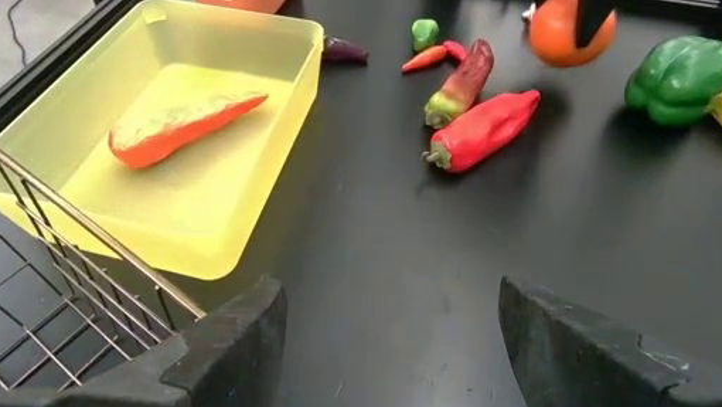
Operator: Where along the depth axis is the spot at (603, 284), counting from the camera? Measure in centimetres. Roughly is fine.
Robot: 34 cm.
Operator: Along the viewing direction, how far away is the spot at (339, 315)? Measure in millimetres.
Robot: 317 mm.
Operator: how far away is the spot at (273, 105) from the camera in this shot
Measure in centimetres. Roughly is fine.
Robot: 45 cm.
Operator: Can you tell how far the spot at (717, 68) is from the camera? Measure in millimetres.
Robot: 411 mm.
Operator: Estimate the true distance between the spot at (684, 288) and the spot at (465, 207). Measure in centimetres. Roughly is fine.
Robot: 17 cm.
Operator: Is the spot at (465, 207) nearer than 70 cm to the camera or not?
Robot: Yes.
